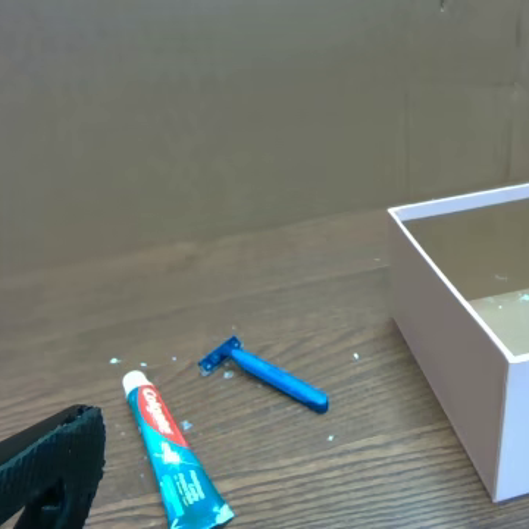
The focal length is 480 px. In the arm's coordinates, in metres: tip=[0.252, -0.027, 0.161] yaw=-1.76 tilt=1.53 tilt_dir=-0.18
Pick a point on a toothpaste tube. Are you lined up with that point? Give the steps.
Toothpaste tube: pixel (197, 507)
Going straight down, the gripper lands: below the image
Gap right in the image ≈ -0.089 m
Gap up in the image ≈ 0.100 m
Image right, in the arm's axes = (cos(yaw), sin(yaw)) = (cos(-1.76), sin(-1.76)) = (-0.188, -0.982)
Image up, in the arm's axes = (-sin(yaw), cos(yaw)) = (0.982, -0.188)
Move = gap right * image right + gap up * image up = -0.089 * (-0.188, -0.982) + 0.100 * (0.982, -0.188) = (0.115, 0.069) m
Target = tip + move = (0.252, -0.027) + (0.115, 0.069) = (0.367, 0.042) m
Length of the move = sqrt(0.115^2 + 0.069^2) = 0.134 m
Lined up (within 0.02 m)? 0.134 >= 0.02, so no
